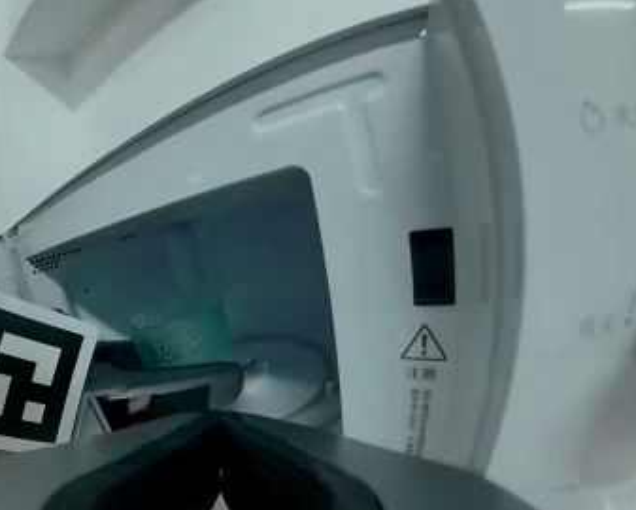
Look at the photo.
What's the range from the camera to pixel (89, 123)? It's 18.1 inches away.
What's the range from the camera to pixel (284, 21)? It's 12.7 inches away.
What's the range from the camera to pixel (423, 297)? It's 3.2 inches away.
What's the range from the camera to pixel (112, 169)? It's 4.2 inches away.
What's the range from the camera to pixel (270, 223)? It's 14.7 inches away.
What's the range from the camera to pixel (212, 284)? It's 16.5 inches away.
